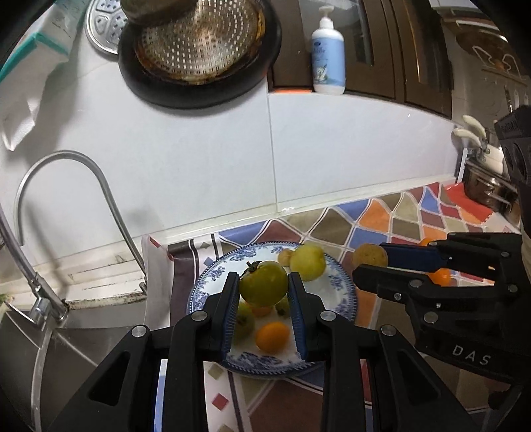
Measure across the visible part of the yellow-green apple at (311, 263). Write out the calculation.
Physical size ≈ 5.1 cm
Edge pixels: (294, 250), (323, 273)
Size in pixels = √((323 - 294)² + (273 - 250)²) = 37 px
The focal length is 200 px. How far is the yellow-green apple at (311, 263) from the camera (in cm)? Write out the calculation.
Depth = focal length × physical size / size in pixels = 200 × 5.1 / 37 = 27.6 cm
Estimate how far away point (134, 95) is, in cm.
20.1
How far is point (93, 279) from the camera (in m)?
0.30
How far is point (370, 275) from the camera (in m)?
0.11
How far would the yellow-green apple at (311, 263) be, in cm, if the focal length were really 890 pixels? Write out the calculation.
Depth = focal length × physical size / size in pixels = 890 × 5.1 / 37 = 122.7 cm
